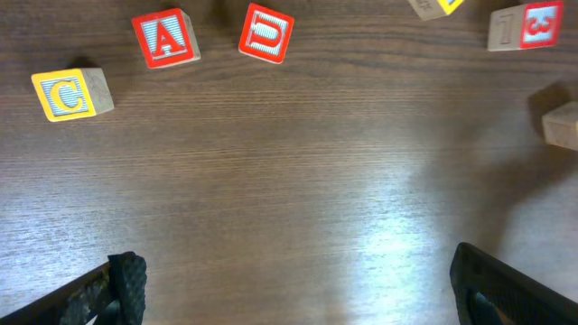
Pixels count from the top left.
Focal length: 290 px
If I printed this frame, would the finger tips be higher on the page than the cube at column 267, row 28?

no

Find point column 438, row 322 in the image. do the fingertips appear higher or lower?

higher

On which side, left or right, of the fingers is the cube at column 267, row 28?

left

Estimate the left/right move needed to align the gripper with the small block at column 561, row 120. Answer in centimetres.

23.9 to the right

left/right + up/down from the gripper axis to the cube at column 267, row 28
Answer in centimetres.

1.3 to the left, then 6.7 up

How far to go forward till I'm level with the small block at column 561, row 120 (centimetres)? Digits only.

17.5

